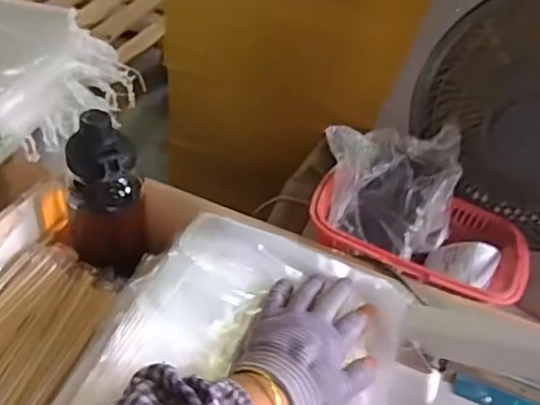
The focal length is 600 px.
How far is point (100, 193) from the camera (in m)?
0.592
